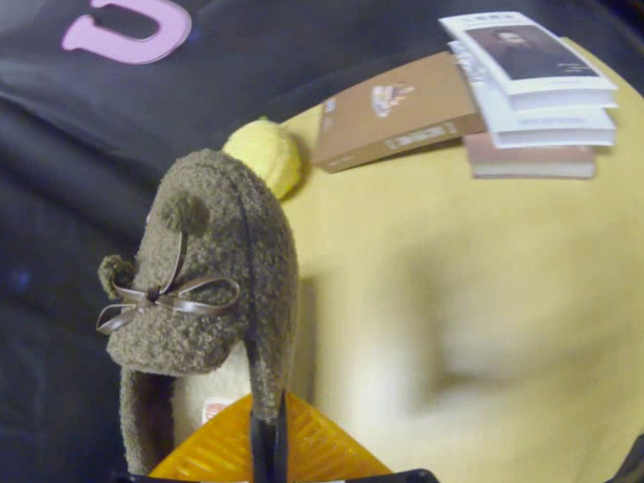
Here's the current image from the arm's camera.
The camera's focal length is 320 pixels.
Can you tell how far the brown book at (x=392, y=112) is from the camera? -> 429 mm
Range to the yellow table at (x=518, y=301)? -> 292 mm
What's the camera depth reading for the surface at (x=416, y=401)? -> 295 mm
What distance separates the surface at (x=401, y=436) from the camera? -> 280 mm
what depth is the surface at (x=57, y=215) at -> 706 mm
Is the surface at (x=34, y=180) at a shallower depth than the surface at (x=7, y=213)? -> no
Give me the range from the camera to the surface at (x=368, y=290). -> 399 mm
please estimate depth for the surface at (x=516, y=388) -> 246 mm
